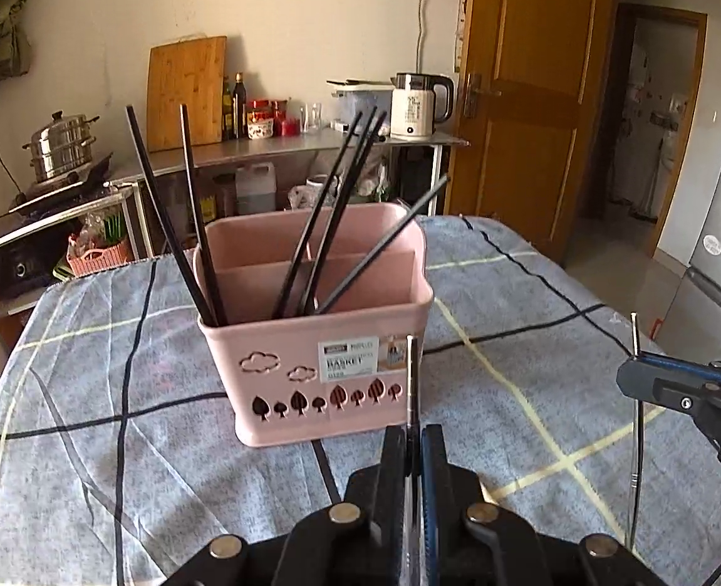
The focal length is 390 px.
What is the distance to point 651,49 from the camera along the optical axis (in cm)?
216.0

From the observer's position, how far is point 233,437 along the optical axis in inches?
10.85

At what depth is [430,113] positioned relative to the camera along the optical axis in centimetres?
119.2

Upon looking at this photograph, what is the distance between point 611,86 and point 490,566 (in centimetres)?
352.2

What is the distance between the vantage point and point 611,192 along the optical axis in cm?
293.4

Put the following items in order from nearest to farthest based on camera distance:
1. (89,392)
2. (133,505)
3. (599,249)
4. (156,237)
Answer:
(133,505)
(89,392)
(156,237)
(599,249)

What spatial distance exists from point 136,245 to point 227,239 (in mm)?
1024

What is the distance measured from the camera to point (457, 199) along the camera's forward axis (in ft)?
4.978

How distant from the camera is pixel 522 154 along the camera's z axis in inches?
58.78

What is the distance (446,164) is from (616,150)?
2448 millimetres

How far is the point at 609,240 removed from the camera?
2503mm

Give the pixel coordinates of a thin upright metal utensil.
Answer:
[411,383]

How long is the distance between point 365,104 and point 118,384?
1.305 metres

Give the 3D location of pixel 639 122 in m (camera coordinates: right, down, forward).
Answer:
(2.498, -1.704, 2.643)

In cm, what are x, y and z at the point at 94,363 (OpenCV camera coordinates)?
(-28.8, 6.4, 33.6)

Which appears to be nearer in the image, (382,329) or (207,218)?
(382,329)

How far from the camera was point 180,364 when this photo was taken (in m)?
0.336

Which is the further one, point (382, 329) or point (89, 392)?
point (89, 392)

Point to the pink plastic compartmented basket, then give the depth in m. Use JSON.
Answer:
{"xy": [316, 383], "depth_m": 0.252}
